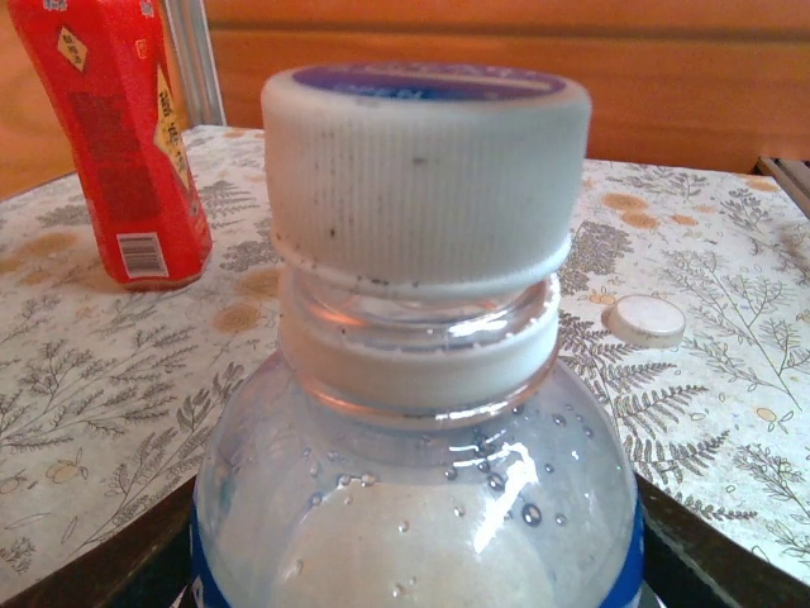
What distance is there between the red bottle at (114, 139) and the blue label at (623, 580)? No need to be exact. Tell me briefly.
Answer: Just about 309 millimetres.
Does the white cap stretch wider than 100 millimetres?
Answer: no
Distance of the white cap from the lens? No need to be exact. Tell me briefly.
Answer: About 281 millimetres from the camera.
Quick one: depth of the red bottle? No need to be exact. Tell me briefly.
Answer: It's about 272 millimetres away.
